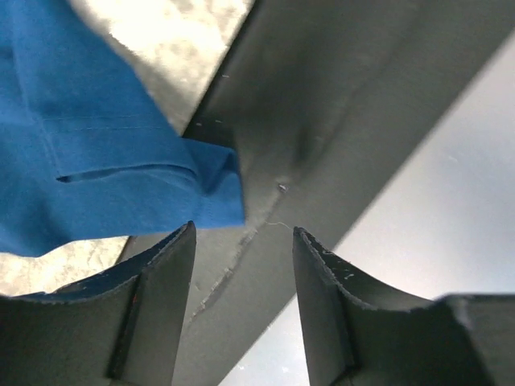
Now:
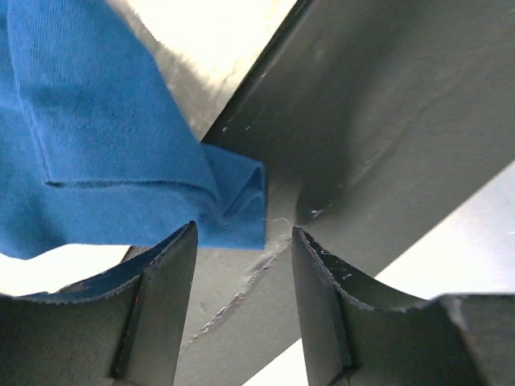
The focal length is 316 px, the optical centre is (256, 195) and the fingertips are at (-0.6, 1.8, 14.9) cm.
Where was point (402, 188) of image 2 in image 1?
[353, 158]
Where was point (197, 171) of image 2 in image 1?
[180, 155]
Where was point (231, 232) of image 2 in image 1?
[215, 211]
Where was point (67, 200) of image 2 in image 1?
[69, 200]
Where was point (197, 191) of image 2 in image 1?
[182, 171]
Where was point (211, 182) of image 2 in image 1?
[192, 163]
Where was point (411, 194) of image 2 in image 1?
[361, 162]
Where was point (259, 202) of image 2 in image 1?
[235, 181]
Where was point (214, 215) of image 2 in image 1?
[198, 195]
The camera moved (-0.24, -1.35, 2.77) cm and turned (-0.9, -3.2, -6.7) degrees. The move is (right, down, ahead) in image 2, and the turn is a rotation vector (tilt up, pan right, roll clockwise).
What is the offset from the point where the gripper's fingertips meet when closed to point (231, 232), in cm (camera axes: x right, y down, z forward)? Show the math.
In image 1: (215, 211)
Lens distortion: small
Without the rotation = (215, 211) rotated by (0.9, 3.2, 6.7) degrees = (232, 202)
Disparity in y = 202 - 232 = -30 px
Pixels from centre = 202 - 195 = 7 px
Depth = (focal length × move down - pixels from centre × move ahead) / disparity = (316 × (-1.35) - 7 × 2.77) / (-30) = (-426.6 - 19.39) / (-30) = -445.99 / (-30) = 14.9 cm
Right of the camera = (x - centre x) × depth / focal length = (231 - 256) × 14.9 / 316 = -1.2 cm
Down from the camera = (y - centre y) × depth / focal length = (232 - 195) × 14.9 / 316 = 1.7 cm
Offset = (right, down, depth) - fingertips = (-1.2, 1.7, 14.9) - (-0.6, 1.8, 14.9) = (-0.6, -0.1, 0.0) cm
Between the fingers? yes
